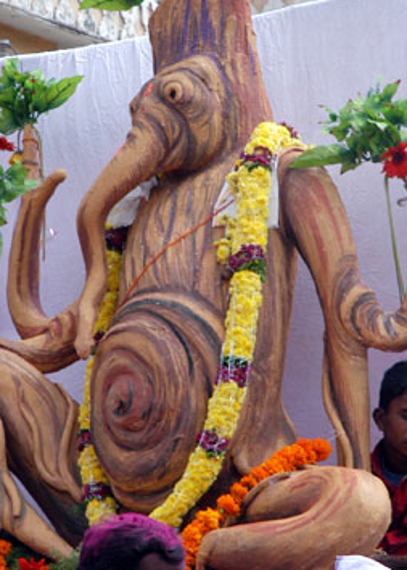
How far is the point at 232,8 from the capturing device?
36.0 ft

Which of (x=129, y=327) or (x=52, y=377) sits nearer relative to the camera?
(x=129, y=327)

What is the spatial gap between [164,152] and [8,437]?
109 cm

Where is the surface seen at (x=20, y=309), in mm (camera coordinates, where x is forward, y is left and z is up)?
(11268, 627, -85)

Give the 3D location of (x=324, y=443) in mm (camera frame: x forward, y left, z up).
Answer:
(10174, -372, -489)

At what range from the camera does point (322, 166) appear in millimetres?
10427

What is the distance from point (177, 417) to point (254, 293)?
1.49 ft

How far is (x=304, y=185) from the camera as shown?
10452mm

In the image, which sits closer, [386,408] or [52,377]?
[386,408]

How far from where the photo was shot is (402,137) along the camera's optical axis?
33.3 ft

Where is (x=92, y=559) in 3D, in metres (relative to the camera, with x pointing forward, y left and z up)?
(6.80, 0.23, -0.57)

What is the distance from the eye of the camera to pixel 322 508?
9563 mm

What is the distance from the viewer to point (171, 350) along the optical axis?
406 inches

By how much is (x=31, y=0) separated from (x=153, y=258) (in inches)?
885

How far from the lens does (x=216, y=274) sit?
1046cm

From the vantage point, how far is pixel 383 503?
31.5 feet

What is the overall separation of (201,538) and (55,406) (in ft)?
4.01

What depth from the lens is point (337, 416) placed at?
10.1m

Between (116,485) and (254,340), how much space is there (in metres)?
0.68

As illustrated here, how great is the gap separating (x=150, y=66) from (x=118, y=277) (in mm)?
1662

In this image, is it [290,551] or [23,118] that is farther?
[23,118]
